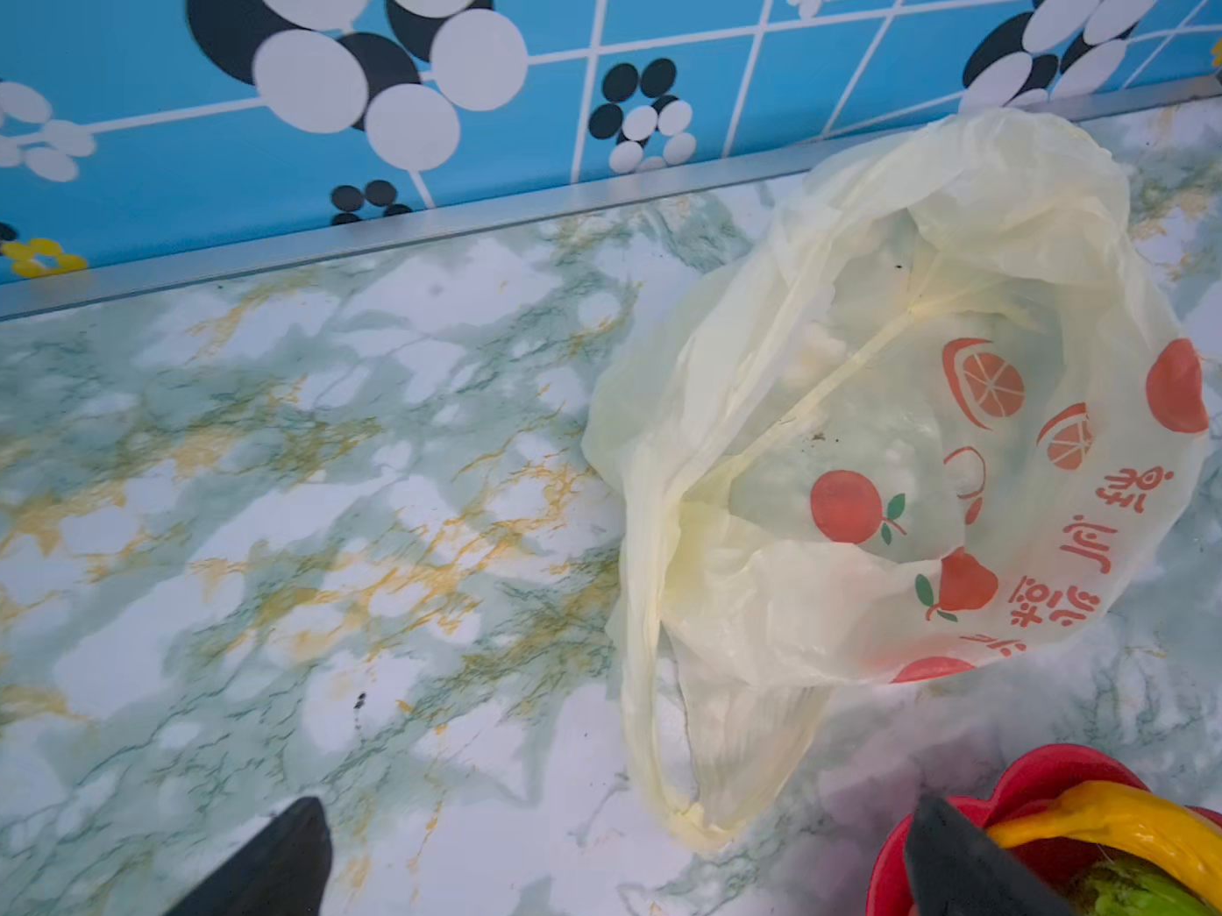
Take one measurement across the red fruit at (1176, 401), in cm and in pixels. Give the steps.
Real span ≈ 4.2 cm
Opposite edges: (1168, 344), (1181, 432)
Span in the image = √((1181 − 1168)² + (432 − 344)²) = 89 px
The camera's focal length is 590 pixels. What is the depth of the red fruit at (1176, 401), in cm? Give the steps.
Depth = focal length × real span ÷ span in the image = 590 × 4.2 ÷ 89 = 27.8 cm
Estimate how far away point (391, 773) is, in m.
0.292
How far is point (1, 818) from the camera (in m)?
0.271
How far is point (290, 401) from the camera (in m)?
0.342
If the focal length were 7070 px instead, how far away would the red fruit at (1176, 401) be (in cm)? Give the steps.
Depth = focal length × real span ÷ span in the image = 7070 × 4.2 ÷ 89 = 333.6 cm
